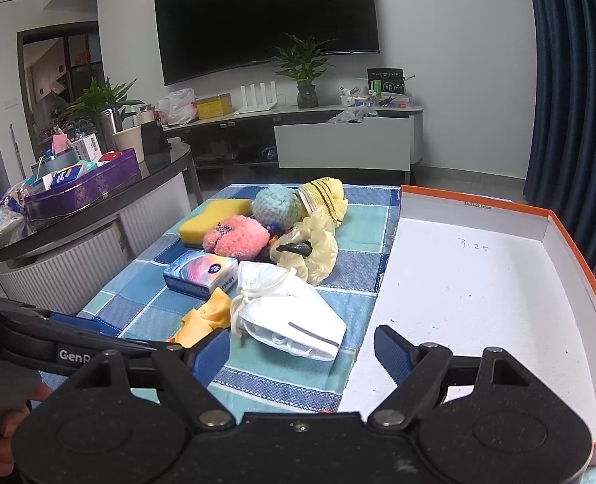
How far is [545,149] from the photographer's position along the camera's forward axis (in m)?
0.975

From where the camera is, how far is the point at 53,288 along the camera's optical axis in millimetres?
453

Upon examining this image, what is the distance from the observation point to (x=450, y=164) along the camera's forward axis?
4.685ft

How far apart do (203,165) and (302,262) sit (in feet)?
4.734

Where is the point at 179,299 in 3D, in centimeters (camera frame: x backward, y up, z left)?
(-29.0, -5.8, 12.3)

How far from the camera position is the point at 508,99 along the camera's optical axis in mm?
1099

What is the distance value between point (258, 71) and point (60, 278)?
1433mm

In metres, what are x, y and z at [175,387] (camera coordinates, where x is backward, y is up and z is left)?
(-0.065, -0.036, 0.032)

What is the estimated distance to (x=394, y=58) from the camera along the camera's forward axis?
1.227 m

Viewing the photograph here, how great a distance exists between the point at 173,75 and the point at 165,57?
0.152 metres

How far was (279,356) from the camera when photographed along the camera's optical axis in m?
0.218

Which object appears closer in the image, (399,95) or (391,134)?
(391,134)

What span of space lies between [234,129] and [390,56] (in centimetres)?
87.7

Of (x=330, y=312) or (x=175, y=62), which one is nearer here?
(x=330, y=312)

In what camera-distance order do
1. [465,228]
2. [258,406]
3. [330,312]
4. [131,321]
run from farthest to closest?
[465,228] > [131,321] > [330,312] > [258,406]

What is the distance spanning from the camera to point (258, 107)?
1.487 metres

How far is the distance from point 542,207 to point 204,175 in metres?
1.858

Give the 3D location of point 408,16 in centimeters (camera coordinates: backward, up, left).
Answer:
(-108.2, 112.0, -53.0)

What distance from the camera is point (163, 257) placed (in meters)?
0.364

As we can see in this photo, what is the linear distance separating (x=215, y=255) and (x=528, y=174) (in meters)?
1.557

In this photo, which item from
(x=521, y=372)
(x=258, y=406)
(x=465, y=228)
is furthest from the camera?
(x=465, y=228)

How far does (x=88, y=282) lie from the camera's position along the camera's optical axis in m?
0.500

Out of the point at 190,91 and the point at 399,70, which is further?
the point at 190,91
